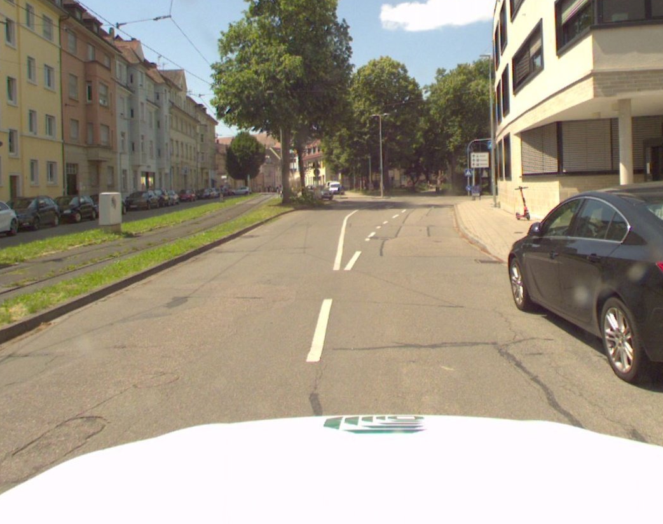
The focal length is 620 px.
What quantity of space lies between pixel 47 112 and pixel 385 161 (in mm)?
42675

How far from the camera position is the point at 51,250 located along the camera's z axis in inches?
667

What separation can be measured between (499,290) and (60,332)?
569 cm

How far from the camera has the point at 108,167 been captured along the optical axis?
52.2 m

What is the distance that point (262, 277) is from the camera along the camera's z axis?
10.8 m

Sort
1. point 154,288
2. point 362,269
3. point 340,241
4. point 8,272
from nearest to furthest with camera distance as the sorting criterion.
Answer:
1. point 154,288
2. point 362,269
3. point 8,272
4. point 340,241

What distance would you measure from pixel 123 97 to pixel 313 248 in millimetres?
47252

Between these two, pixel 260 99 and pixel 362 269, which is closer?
pixel 362 269

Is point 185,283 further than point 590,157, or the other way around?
point 590,157

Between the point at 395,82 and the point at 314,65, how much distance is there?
38.6 metres

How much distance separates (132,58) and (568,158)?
49.6 m

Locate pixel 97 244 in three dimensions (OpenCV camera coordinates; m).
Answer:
(-7.10, -0.60, 19.42)

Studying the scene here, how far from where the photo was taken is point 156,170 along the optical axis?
7029cm

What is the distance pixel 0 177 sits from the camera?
33304 millimetres

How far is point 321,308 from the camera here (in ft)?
25.5

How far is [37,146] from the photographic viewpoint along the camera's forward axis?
37978 mm

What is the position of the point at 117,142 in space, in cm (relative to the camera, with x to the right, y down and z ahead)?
(-1878, -1052, 5486)

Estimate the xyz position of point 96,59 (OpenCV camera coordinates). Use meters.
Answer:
(-18.66, -16.04, 48.74)

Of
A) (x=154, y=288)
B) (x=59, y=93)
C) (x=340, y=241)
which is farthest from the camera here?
(x=59, y=93)

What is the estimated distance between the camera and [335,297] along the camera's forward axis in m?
8.68

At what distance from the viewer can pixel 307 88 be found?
4006 centimetres

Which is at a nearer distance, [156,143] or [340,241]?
[340,241]

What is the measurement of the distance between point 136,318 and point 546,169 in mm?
17145
